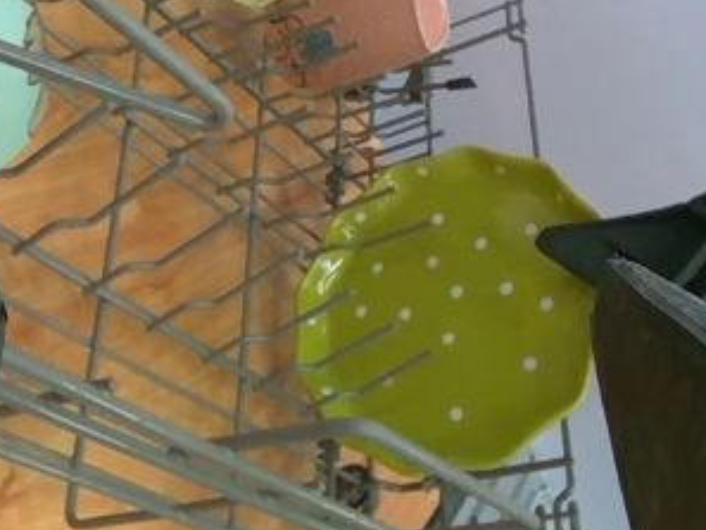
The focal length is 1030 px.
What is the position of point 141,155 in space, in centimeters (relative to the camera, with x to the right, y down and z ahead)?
(-12.3, -6.4, 58.8)

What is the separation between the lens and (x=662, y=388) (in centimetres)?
12.4

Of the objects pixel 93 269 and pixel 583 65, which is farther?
pixel 583 65

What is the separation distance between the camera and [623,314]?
0.453ft

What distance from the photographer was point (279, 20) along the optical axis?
0.657 m

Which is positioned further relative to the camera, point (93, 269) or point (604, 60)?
point (604, 60)

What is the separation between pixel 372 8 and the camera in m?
0.634

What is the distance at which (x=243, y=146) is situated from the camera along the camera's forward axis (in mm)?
684

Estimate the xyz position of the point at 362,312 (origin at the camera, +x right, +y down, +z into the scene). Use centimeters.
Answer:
(0.4, 2.7, 61.9)

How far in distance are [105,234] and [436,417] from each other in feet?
0.672

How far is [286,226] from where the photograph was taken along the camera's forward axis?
70.3 cm

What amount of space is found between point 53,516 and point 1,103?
20.9 cm

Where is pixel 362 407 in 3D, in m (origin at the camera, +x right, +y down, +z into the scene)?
(0.004, 0.080, 0.599)

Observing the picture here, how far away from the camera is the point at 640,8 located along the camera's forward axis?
32.87 inches

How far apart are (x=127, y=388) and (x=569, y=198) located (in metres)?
0.266

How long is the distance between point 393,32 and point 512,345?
209 mm

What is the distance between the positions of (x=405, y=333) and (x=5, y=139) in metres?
0.301

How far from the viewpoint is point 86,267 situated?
526 millimetres

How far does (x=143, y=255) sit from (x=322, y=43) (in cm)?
18.6

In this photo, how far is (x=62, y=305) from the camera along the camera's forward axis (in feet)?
1.660
